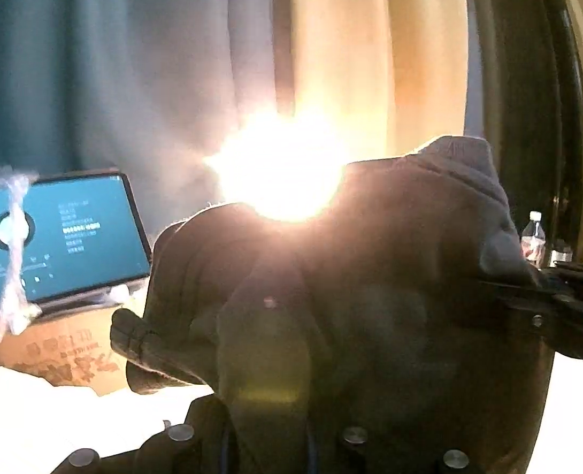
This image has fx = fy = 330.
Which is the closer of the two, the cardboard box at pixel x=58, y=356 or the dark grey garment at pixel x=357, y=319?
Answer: the dark grey garment
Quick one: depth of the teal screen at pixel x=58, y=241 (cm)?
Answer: ~30.7 cm
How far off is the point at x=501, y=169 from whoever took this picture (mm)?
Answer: ~1050 mm
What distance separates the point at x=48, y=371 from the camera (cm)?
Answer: ~26.9 cm
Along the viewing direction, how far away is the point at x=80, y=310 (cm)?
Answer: ~30.2 cm
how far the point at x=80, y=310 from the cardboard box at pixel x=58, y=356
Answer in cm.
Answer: ~6.1 cm
